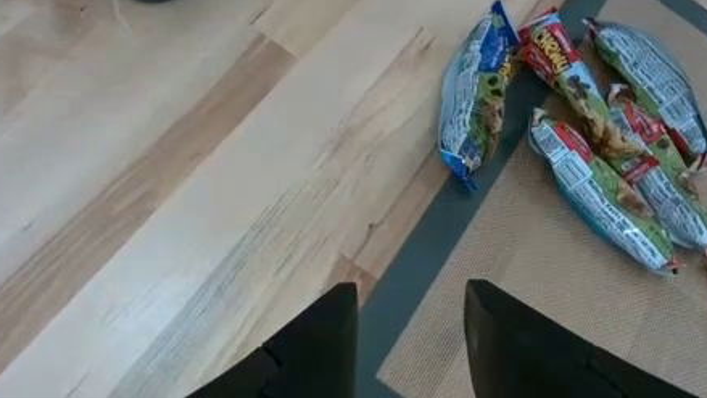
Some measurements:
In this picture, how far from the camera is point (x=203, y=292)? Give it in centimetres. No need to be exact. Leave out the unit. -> 27
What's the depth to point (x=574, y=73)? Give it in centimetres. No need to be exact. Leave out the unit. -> 32
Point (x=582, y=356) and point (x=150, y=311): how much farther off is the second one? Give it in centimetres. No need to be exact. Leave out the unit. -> 19
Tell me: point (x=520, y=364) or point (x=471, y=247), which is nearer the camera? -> point (x=520, y=364)
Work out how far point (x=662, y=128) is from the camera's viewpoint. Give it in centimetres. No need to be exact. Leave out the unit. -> 34
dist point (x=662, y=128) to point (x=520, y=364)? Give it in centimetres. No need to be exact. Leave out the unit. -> 33
